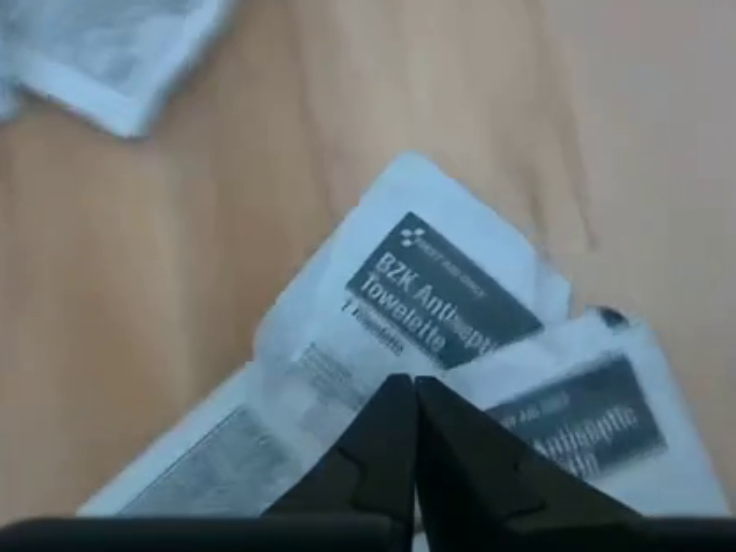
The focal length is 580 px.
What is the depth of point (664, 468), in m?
0.113
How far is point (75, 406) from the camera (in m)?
0.118
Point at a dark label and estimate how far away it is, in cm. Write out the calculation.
Location: (422, 286)
Edge pixels: (378, 249), (495, 348)
Size in pixels = √((495 − 378)² + (348 − 249)²) = 153 px
Real size ≈ 3.1 cm
Depth = focal length × real size / size in pixels = 580 × 3.1 / 153 = 11.8 cm
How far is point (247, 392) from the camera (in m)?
0.116
